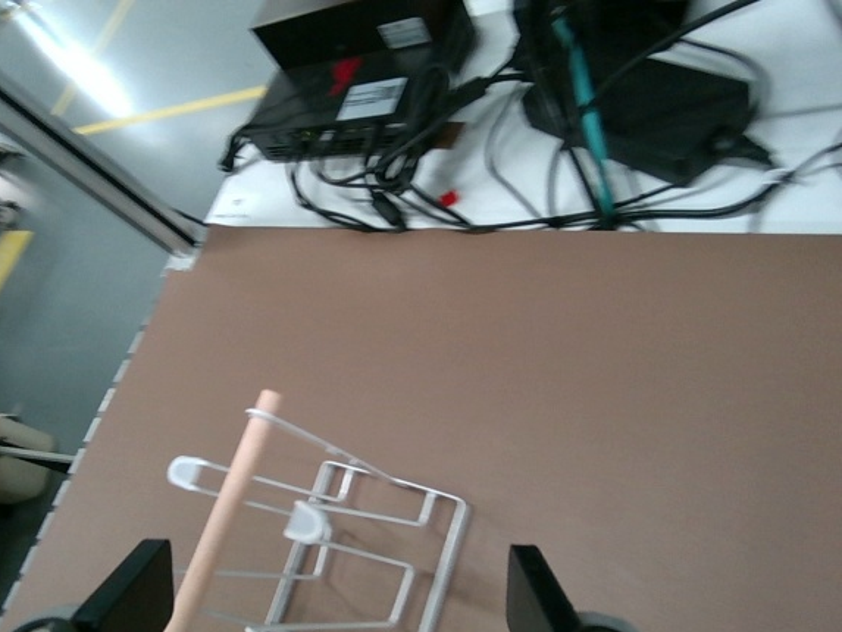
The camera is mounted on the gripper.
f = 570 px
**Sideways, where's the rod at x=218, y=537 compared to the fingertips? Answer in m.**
left by 0.074 meters

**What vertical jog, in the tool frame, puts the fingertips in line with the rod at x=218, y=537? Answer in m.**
down by 0.045 meters

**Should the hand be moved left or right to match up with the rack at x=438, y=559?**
right

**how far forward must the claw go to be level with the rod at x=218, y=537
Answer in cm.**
13.6 centimeters

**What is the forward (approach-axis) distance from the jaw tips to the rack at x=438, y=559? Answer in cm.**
24.4 centimeters

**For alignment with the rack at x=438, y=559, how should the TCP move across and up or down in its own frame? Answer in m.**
right by 0.056 meters; down by 0.106 meters

